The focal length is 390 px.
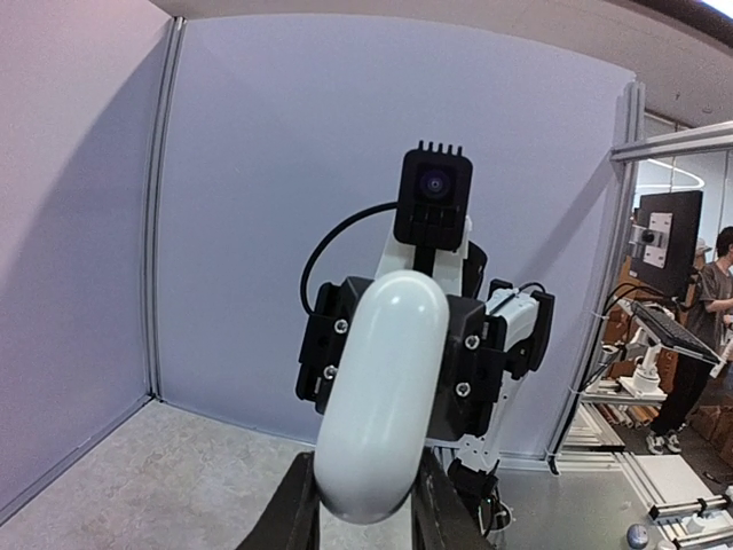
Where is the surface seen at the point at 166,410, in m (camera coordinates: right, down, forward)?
(-0.477, 0.343, 0.823)

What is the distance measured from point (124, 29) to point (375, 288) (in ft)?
2.760

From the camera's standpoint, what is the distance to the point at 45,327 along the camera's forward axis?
538 millimetres

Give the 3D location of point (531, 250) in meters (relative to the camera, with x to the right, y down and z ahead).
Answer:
(0.341, -0.038, 0.741)

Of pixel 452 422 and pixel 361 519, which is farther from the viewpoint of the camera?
pixel 452 422

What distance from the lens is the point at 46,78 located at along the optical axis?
440 millimetres

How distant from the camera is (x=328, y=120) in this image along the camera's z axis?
0.748 meters

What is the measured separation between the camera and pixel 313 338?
0.199 metres

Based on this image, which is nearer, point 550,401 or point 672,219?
point 672,219

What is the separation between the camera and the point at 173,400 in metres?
0.918

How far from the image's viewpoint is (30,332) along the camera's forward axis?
502 millimetres

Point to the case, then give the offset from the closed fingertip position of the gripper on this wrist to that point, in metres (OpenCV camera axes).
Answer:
[384,378], offset (0.004, -0.029, -0.011)

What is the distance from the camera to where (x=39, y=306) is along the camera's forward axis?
0.521 m

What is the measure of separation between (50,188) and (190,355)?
20.60 inches

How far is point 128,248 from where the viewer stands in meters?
0.773

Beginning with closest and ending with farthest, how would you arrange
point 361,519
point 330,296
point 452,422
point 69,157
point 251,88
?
point 361,519 → point 452,422 → point 330,296 → point 69,157 → point 251,88

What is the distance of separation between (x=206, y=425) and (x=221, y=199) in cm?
51.5

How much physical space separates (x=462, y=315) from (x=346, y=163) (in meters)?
0.650
